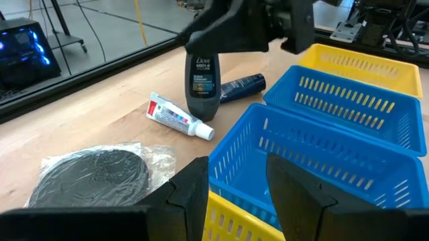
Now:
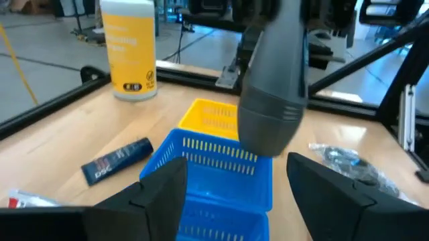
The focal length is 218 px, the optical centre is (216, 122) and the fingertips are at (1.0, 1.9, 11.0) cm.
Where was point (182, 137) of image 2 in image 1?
[301, 76]
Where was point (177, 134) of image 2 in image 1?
[297, 72]
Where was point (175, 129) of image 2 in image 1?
[296, 66]
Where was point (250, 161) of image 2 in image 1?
[381, 112]
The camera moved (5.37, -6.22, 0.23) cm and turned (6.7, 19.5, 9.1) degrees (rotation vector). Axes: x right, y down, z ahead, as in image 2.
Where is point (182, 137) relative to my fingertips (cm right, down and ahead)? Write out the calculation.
Match in image 1: (301, 76)
Lens distortion: small
With the camera's turn undone = (301, 76) rotated by (-6.7, -19.5, -9.1) degrees = (217, 98)
Parallax in y = 98 - 137 = -39 px
Pixels from centre = 98 - 122 = -24 px
Depth = (focal length · move down - pixels from centre · move ahead) / parallax = (218 · (-6.22) - (-24) · 0.23) / (-39) = (-1355.96 - (-5.52)) / (-39) = -1350.44 / (-39) = 34.6 cm
Right of the camera = (x - centre x) · depth / focal length = (182 - 216) · 34.6 / 218 = -5.4 cm
Down from the camera = (y - centre y) · depth / focal length = (137 - 122) · 34.6 / 218 = 2.4 cm
Offset = (right, down, depth) - fingertips = (-5.4, 2.4, 34.6) - (1.0, 1.9, 11.0) = (-6.4, 0.5, 23.6) cm
Between the fingers? no
